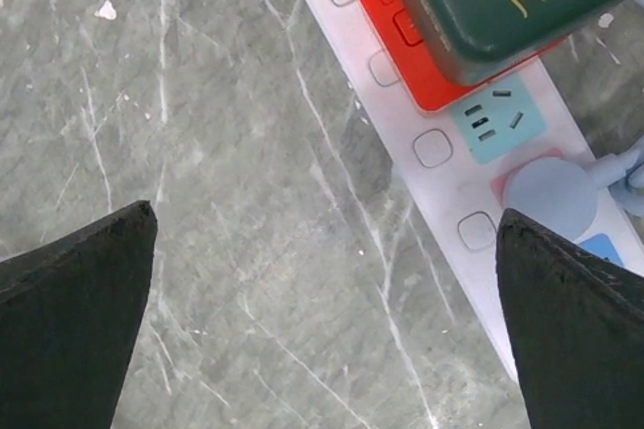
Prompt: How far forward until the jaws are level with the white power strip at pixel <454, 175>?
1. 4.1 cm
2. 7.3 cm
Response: 2. 7.3 cm

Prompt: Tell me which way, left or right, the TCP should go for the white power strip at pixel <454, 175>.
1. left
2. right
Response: 2. right

